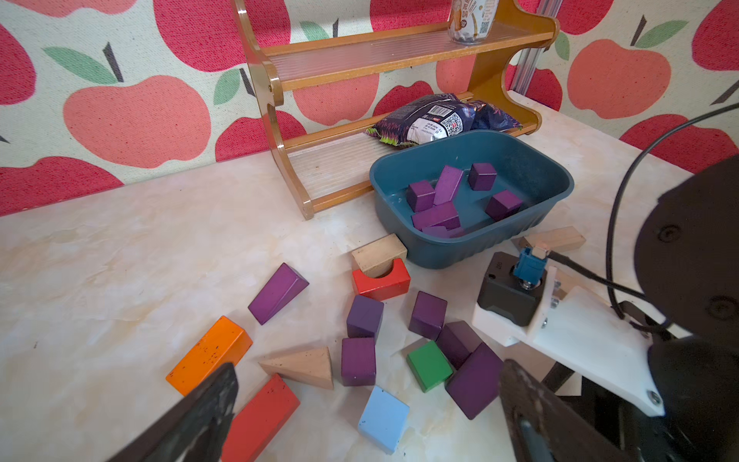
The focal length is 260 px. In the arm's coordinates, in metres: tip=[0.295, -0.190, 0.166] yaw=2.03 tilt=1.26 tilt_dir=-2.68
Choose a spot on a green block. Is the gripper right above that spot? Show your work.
Green block: pixel (427, 361)
Where the gripper would land: (364, 436)
Error right in the image: about 0.056 m
Error up in the image: about 0.053 m
Image right, in the arm's axes = (cos(yaw), sin(yaw)) = (cos(2.03), sin(2.03)) = (-0.443, 0.896)
Image up, in the arm's axes = (-sin(yaw), cos(yaw)) = (-0.896, -0.443)
Move = error right * image right + error up * image up = 0.056 * (-0.443, 0.896) + 0.053 * (-0.896, -0.443) = (-0.072, 0.027) m
Target = tip + move = (0.295, -0.190) + (-0.072, 0.027) = (0.223, -0.163) m
Distance to move = sqrt((-0.072)^2 + 0.027^2) = 0.077 m
Lined up (within 0.02 m)? 0.077 >= 0.02, so no
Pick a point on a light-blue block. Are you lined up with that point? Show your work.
Light-blue block: pixel (386, 411)
Where the gripper would land: (364, 436)
Error right in the image: about 0.016 m
Error up in the image: about 0.014 m
Image right, in the arm's axes = (cos(yaw), sin(yaw)) = (cos(2.03), sin(2.03)) = (-0.443, 0.896)
Image up, in the arm's axes = (-sin(yaw), cos(yaw)) = (-0.896, -0.443)
Move = error right * image right + error up * image up = 0.016 * (-0.443, 0.896) + 0.014 * (-0.896, -0.443) = (-0.020, 0.008) m
Target = tip + move = (0.295, -0.190) + (-0.020, 0.008) = (0.275, -0.182) m
Distance to move = sqrt((-0.020)^2 + 0.008^2) = 0.022 m
Lined up (within 0.02 m)? 0.022 >= 0.02, so no
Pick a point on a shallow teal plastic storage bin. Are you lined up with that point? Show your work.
Shallow teal plastic storage bin: pixel (529, 174)
Where the gripper would land: (364, 436)
Error right in the image: about 0.237 m
Error up in the image: about 0.281 m
Image right, in the arm's axes = (cos(yaw), sin(yaw)) = (cos(2.03), sin(2.03)) = (-0.443, 0.896)
Image up, in the arm's axes = (-sin(yaw), cos(yaw)) = (-0.896, -0.443)
Move = error right * image right + error up * image up = 0.237 * (-0.443, 0.896) + 0.281 * (-0.896, -0.443) = (-0.357, 0.088) m
Target = tip + move = (0.295, -0.190) + (-0.357, 0.088) = (-0.062, -0.102) m
Distance to move = sqrt((-0.357)^2 + 0.088^2) = 0.368 m
Lined up (within 0.02 m)? 0.368 >= 0.02, so no
